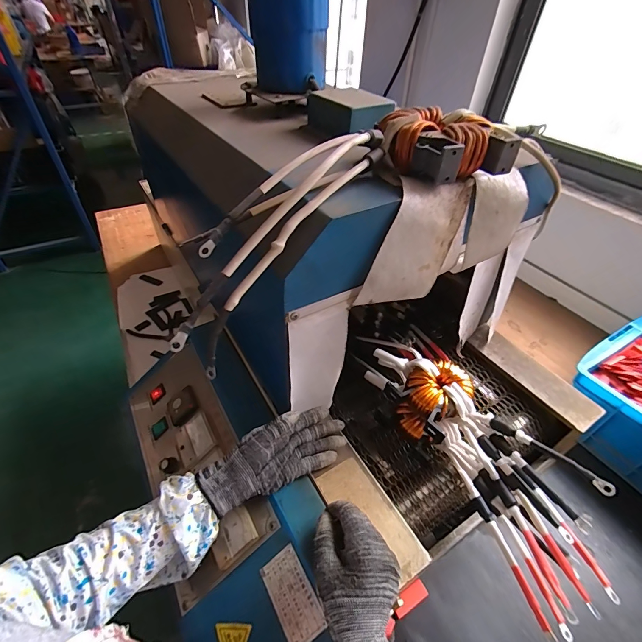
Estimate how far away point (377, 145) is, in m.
0.280
